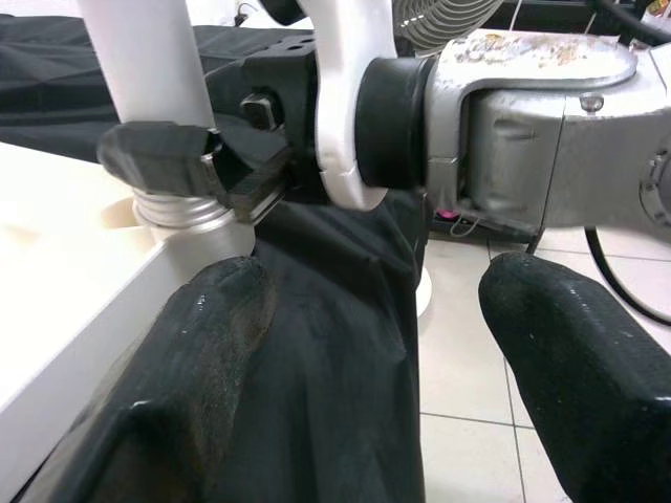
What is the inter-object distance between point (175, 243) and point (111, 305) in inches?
1.44

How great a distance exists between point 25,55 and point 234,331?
0.491 meters

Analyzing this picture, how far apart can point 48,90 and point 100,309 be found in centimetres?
30.1

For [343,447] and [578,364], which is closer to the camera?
[578,364]

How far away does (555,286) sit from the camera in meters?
0.076

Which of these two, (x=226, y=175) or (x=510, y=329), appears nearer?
(x=510, y=329)

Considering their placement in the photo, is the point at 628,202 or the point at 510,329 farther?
the point at 628,202

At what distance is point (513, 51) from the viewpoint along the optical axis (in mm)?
128

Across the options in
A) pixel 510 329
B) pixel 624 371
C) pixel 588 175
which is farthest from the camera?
pixel 588 175

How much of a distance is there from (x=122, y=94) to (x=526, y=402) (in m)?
0.172

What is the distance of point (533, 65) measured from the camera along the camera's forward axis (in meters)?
0.122

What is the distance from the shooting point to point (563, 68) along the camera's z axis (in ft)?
0.390

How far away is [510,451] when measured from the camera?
830 mm

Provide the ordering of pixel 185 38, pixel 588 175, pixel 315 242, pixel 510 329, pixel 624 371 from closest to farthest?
pixel 624 371 < pixel 510 329 < pixel 588 175 < pixel 185 38 < pixel 315 242

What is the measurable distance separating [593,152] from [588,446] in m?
0.084

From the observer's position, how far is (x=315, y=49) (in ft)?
0.461

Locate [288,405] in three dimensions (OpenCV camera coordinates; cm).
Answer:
(-2.3, 5.9, 16.6)

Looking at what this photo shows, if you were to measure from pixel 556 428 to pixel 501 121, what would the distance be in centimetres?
8.4

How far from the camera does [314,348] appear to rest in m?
0.185

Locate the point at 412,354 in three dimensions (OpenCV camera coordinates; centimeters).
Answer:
(2.9, 4.6, 19.1)

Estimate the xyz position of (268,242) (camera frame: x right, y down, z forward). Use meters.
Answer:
(-0.042, -0.005, 0.231)

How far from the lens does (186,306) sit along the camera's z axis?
0.070 m

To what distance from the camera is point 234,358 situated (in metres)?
0.074
